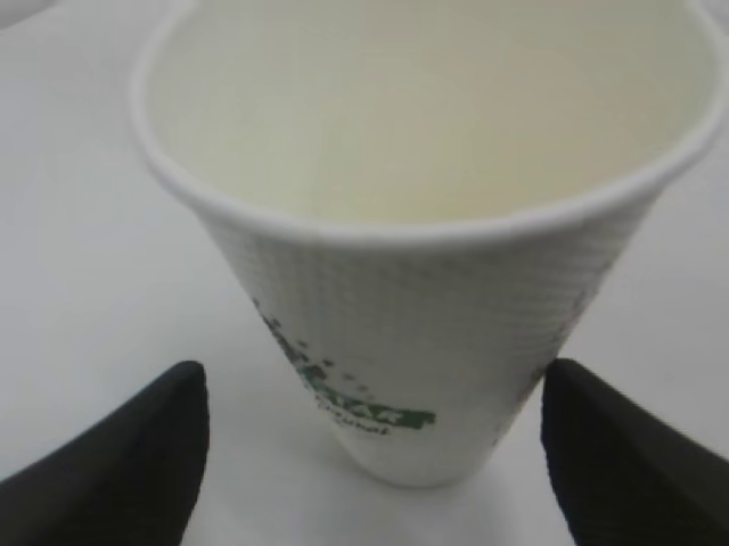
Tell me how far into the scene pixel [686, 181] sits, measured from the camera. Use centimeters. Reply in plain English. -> Around 22.0 centimeters.
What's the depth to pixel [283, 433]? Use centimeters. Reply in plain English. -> About 16.5 centimeters.
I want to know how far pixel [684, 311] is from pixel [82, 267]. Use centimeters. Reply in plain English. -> Somewhere around 21.3 centimeters.
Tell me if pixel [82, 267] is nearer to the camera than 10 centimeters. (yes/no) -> No.
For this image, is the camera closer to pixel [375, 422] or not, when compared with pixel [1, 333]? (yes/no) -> Yes.
